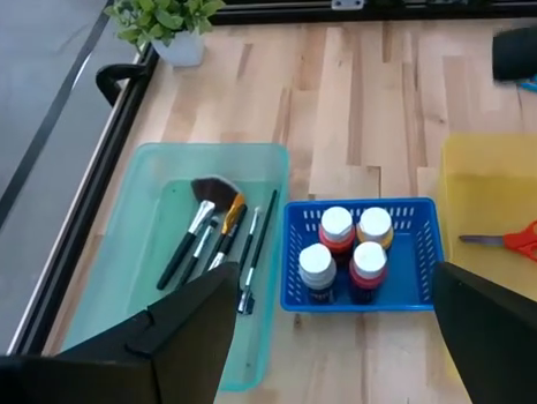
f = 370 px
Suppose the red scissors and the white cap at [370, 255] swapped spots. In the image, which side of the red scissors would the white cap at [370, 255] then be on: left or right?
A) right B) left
A
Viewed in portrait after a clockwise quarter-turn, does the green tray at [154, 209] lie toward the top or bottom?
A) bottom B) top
B
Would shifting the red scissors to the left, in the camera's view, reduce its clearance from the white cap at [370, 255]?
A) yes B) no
A
